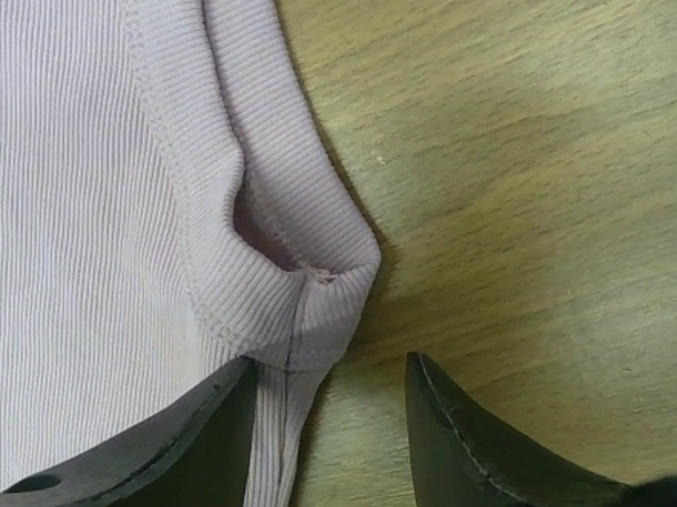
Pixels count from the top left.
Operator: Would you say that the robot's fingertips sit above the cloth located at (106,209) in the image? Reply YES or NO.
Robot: NO
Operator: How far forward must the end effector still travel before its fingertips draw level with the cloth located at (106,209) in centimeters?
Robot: around 4.4 centimetres
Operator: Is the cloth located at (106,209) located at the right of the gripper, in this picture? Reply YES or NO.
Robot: NO
